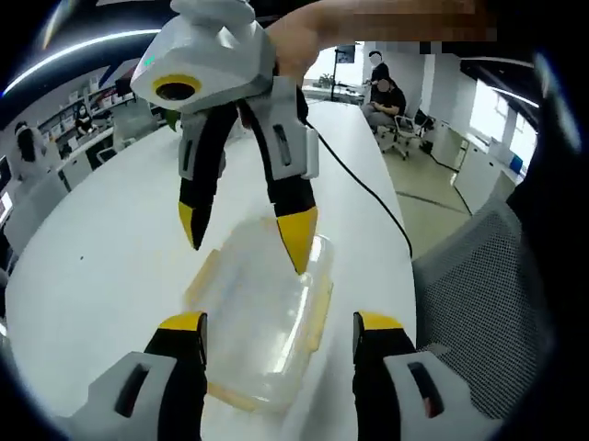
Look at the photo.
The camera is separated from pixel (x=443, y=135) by 85 in.
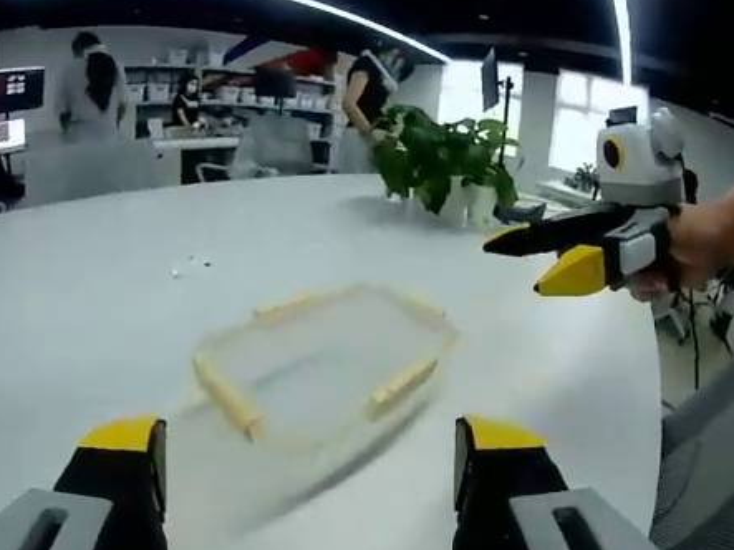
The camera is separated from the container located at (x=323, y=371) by 12 in.
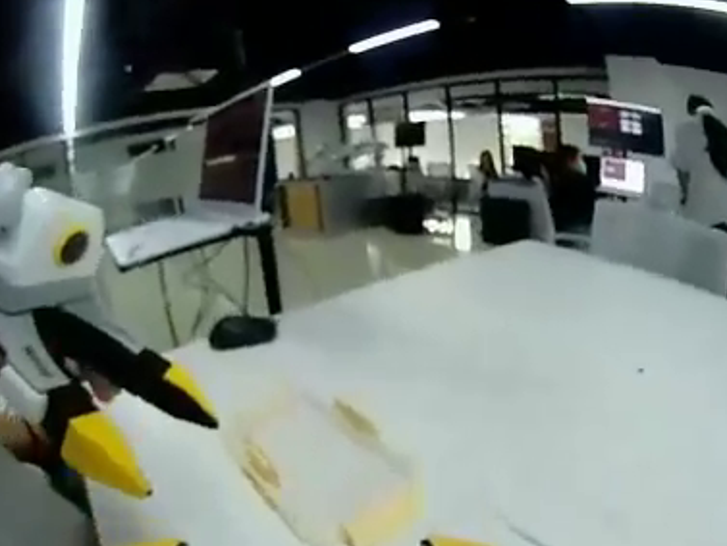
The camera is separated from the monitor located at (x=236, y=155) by 29 in.
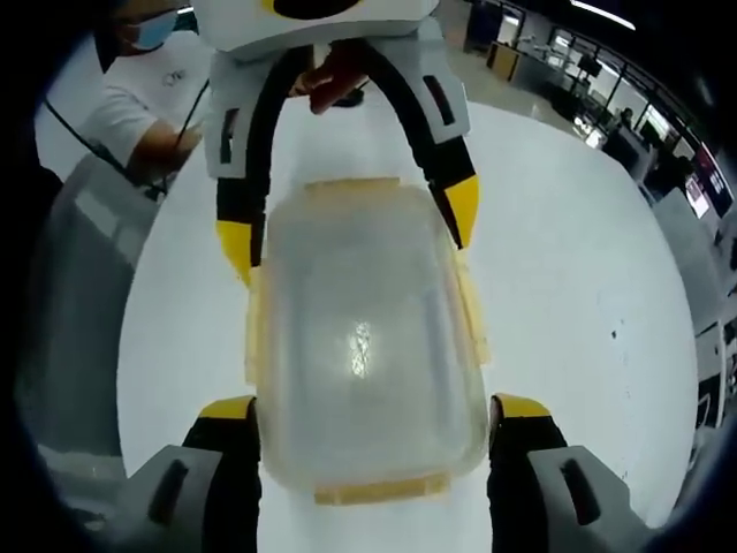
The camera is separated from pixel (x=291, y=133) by 12 in.
